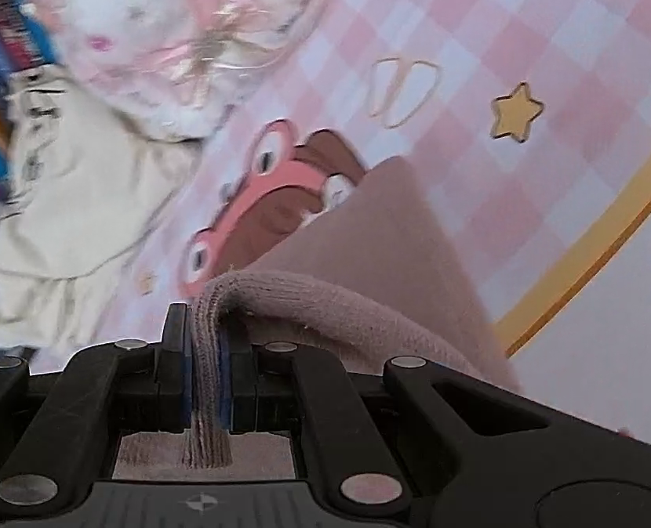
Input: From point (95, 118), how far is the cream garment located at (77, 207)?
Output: 9.1 cm.
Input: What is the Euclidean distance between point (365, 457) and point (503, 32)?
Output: 22.6 cm.
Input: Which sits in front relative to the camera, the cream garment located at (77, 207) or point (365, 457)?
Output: Point (365, 457).
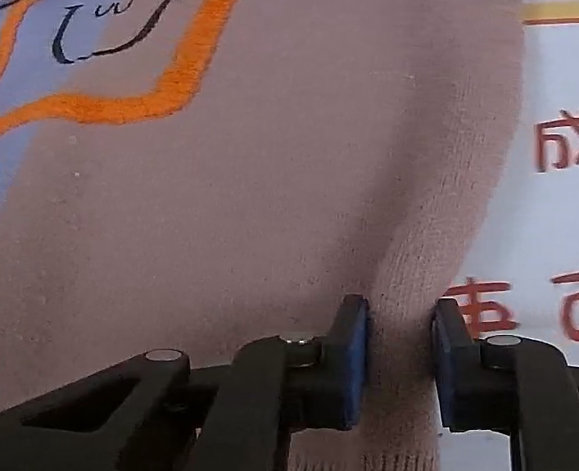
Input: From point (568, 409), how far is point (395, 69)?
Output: 16.3 cm.
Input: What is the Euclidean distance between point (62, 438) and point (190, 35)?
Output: 21.3 cm.
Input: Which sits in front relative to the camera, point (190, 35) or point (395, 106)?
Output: Point (395, 106).
